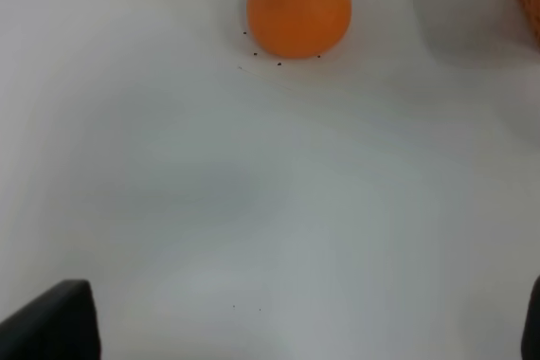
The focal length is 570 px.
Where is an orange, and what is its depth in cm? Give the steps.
Pixel: (297, 6)
Edges: (246, 3), (351, 3)
Span in the image = 351 - 246 = 105 px
Actual span ≈ 8.3 cm
Depth = focal length · actual span / span in the image = 570 · 8.3 / 105 = 45.1 cm
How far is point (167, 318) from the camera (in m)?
0.368
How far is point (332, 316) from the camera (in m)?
0.361
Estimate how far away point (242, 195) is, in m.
0.413
